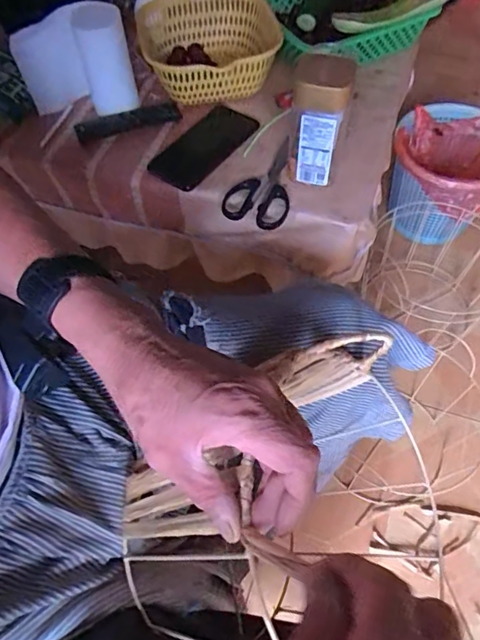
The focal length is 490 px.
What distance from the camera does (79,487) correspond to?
399 mm

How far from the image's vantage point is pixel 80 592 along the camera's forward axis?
373mm

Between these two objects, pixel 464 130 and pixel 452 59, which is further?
pixel 452 59

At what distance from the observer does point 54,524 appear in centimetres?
37.0

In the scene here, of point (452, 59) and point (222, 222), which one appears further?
point (452, 59)

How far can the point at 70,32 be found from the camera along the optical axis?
2.114 feet

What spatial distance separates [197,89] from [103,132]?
5.60 inches

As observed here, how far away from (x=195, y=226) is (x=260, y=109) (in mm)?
198

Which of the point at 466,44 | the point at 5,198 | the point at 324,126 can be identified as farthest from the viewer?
the point at 466,44

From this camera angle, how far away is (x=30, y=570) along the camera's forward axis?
0.361m

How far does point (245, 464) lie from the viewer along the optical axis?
0.999 feet

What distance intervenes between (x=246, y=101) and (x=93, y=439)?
530 mm

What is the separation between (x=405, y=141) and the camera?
1013mm

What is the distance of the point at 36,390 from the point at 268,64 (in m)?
0.562

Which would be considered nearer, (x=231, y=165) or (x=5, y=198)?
(x=5, y=198)

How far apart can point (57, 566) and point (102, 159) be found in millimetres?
502

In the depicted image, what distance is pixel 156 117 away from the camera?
27.56 inches

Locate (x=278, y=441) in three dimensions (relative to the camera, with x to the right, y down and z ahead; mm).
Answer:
(20, 63, 253)

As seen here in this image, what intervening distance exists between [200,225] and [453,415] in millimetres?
593

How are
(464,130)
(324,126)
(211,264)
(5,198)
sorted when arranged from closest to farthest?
(5,198) → (324,126) → (211,264) → (464,130)

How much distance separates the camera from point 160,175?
2.131 feet

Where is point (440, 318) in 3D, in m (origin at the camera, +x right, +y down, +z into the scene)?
(0.340, -0.003, 0.836)

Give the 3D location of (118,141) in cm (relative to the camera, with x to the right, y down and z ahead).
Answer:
(-16.5, -24.2, 67.1)
